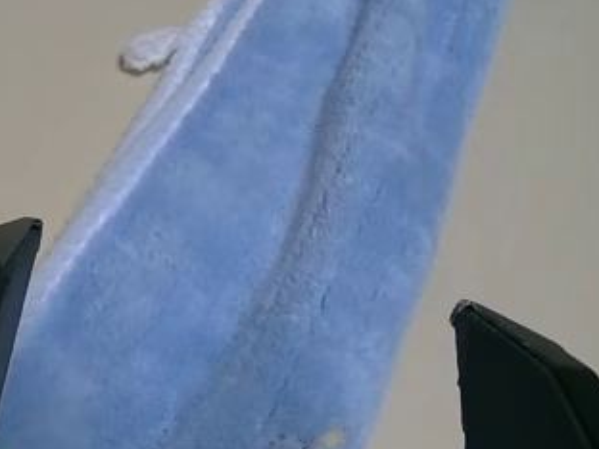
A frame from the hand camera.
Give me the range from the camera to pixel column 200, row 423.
~0.19 m
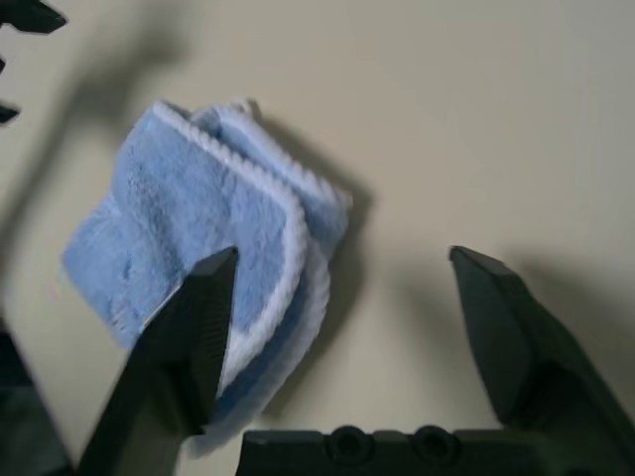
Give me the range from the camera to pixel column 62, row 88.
~0.37 m
